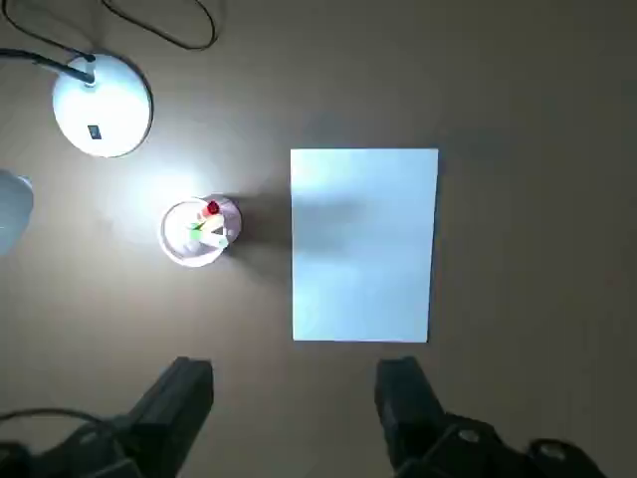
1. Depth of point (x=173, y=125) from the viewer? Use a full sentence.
From the lens, point (x=173, y=125) is about 554 millimetres away.
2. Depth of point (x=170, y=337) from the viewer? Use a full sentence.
From the lens, point (x=170, y=337) is about 621 millimetres away.
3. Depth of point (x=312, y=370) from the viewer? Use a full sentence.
From the lens, point (x=312, y=370) is about 628 millimetres away.
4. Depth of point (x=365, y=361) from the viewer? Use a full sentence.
From the lens, point (x=365, y=361) is about 622 millimetres away.
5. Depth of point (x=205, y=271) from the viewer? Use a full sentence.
From the lens, point (x=205, y=271) is about 597 millimetres away.
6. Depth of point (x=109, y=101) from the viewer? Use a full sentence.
From the lens, point (x=109, y=101) is about 521 millimetres away.
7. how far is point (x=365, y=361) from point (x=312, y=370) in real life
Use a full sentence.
Measured point to point, point (x=312, y=370) and point (x=365, y=361) are 89 millimetres apart.
